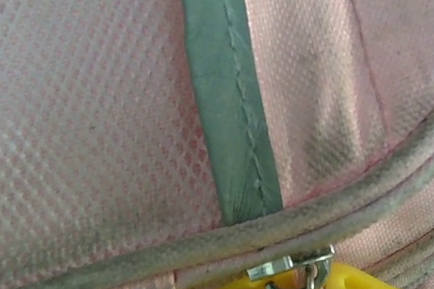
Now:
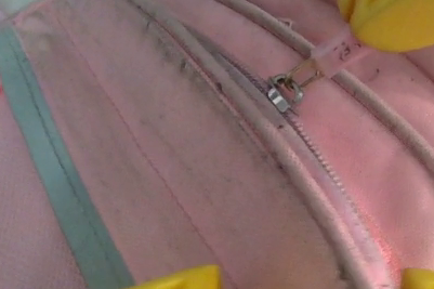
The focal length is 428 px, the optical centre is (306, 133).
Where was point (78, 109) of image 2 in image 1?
out of view
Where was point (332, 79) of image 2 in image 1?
out of view
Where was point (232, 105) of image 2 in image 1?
out of view
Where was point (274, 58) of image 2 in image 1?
out of view
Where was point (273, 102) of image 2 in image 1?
out of view
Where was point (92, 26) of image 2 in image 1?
out of view
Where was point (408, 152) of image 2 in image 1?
out of view
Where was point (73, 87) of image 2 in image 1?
out of view
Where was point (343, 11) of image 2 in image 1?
out of view
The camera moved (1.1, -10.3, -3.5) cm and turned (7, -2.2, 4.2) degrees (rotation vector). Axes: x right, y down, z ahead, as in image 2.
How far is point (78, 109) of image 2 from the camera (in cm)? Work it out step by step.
Match in image 1: out of view, so can't triangulate
Depth by eye: about 13.8 cm
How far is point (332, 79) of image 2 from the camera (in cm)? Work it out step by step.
Match in image 1: out of view, so can't triangulate
Depth by eye: about 13.8 cm
